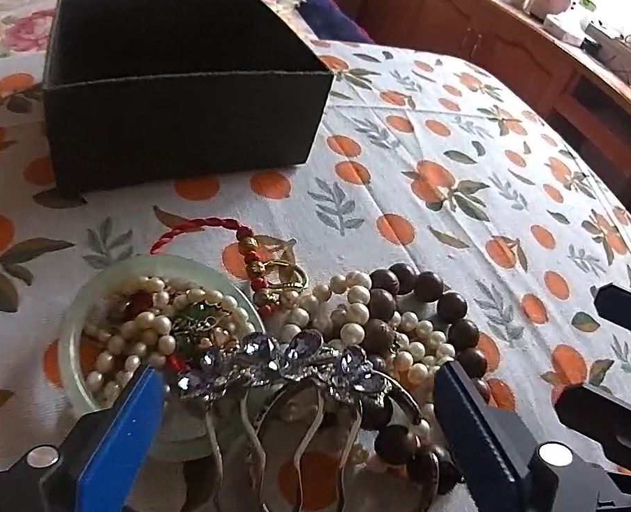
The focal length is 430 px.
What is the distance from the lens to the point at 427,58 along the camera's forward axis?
0.397 meters

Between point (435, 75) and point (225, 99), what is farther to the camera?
point (435, 75)

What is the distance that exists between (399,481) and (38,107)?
264mm

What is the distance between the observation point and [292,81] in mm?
176

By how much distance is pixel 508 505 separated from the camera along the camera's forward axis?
65 millimetres

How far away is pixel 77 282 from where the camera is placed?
14.7 centimetres

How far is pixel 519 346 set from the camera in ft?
0.613

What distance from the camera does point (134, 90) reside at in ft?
0.475

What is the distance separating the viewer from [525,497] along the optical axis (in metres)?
0.065

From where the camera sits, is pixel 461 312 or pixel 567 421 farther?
pixel 461 312

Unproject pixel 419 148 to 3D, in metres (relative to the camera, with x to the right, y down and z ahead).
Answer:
(0.069, -0.071, 0.272)

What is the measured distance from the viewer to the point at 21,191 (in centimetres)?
16.4

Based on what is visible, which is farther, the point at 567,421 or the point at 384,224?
the point at 384,224

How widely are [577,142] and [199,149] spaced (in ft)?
4.628

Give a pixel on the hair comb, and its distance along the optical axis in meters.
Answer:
[280,376], 0.126 meters

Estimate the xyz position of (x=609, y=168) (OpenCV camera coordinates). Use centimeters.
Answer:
(94.2, -27.9, 112.2)

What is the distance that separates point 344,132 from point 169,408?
0.193m

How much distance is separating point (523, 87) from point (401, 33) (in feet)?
2.035
